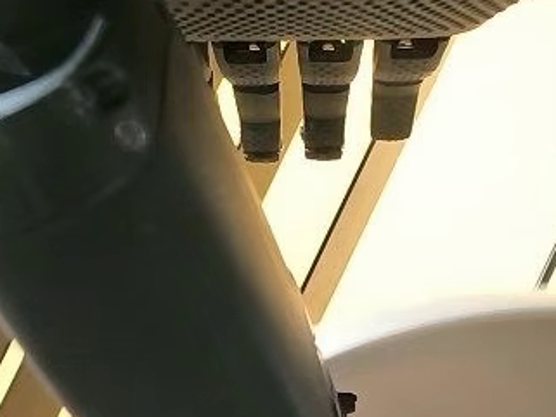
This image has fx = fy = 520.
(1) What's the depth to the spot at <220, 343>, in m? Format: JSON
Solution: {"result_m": 0.062}
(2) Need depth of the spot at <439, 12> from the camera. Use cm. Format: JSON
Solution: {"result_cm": 7.0}
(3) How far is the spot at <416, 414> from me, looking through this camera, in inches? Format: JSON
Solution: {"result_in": 6.5}
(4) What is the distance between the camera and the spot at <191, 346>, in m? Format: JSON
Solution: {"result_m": 0.061}
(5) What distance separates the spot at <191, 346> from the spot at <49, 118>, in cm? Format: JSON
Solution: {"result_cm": 3.0}
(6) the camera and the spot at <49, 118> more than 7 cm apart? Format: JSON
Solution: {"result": false}
